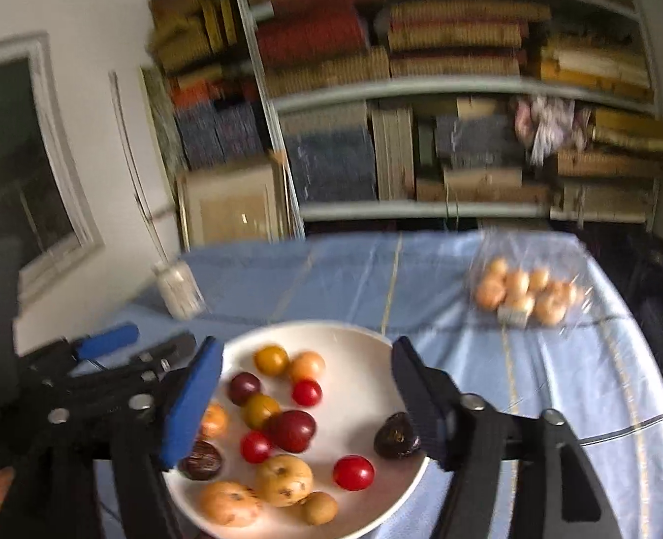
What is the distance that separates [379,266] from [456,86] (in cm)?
91.0

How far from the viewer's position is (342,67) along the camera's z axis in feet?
3.260

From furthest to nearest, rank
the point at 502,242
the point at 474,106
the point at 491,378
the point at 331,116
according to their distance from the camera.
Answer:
the point at 331,116 > the point at 474,106 > the point at 502,242 > the point at 491,378

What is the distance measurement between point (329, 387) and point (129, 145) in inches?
59.17

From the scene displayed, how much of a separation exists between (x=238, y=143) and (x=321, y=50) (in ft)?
2.153

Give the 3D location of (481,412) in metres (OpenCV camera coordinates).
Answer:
(0.045, 0.041, 0.074)

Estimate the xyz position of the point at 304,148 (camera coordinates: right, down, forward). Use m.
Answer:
(-0.114, -0.540, 1.267)

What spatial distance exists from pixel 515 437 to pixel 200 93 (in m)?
1.725

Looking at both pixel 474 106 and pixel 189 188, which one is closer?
pixel 474 106

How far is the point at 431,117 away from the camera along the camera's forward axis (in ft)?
3.708

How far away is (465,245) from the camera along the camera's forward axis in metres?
0.492

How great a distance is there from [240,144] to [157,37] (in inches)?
32.63

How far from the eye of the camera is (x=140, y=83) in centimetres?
111.3

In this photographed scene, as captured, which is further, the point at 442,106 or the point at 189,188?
the point at 189,188

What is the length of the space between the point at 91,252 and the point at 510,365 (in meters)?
1.519

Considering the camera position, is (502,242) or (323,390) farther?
(502,242)

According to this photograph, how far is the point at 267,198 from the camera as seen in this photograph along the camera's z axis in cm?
130.1

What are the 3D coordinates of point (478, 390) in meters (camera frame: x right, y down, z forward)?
(0.151, 0.121, 0.262)

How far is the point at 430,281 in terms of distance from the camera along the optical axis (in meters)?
0.431

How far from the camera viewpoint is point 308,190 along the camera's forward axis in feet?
4.500

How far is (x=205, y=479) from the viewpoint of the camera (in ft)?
0.656

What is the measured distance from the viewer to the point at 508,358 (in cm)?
28.5

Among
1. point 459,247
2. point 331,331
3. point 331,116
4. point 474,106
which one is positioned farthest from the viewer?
point 331,116
